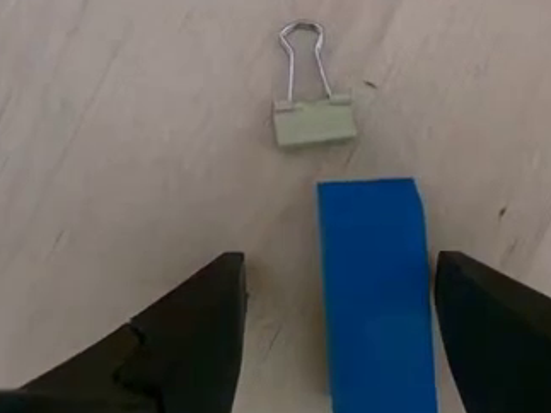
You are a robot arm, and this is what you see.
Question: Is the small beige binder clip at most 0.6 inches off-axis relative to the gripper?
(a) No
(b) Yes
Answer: (a)

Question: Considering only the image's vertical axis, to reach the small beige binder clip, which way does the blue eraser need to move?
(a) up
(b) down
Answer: (a)

